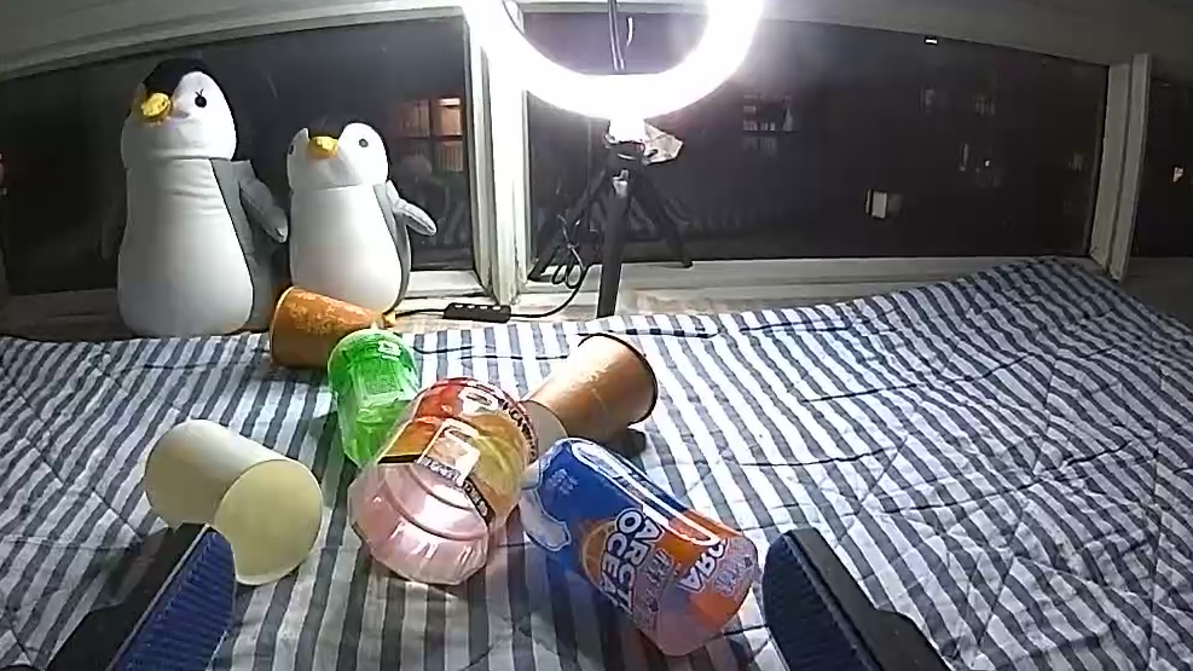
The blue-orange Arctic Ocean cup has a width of 2.3 inches.
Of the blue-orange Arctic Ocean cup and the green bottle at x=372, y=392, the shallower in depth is the blue-orange Arctic Ocean cup.
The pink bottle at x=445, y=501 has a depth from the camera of 14.7 inches.
